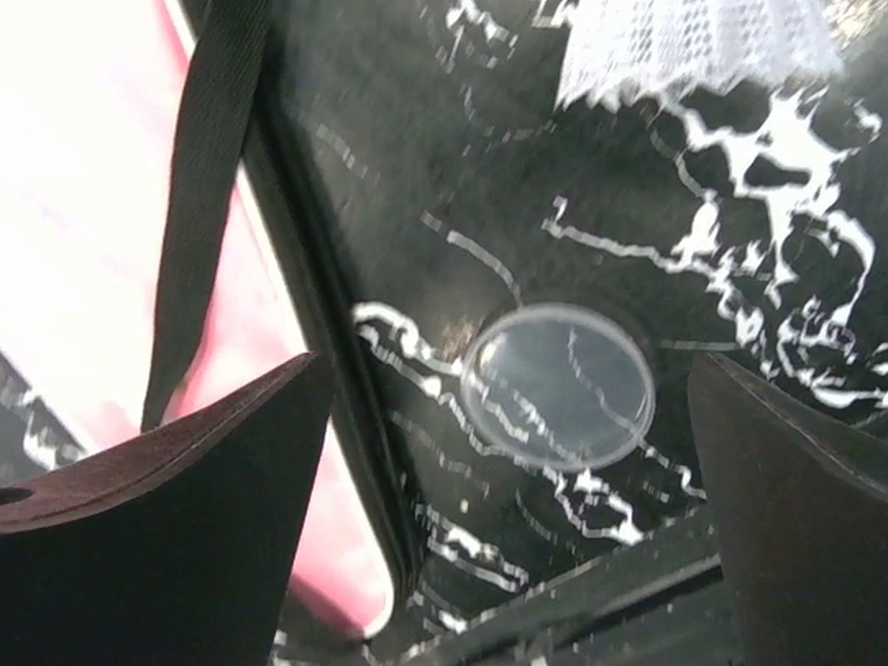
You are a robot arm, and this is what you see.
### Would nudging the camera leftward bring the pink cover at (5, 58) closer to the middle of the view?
yes

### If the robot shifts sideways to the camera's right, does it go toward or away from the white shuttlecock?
toward

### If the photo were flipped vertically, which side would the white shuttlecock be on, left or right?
right

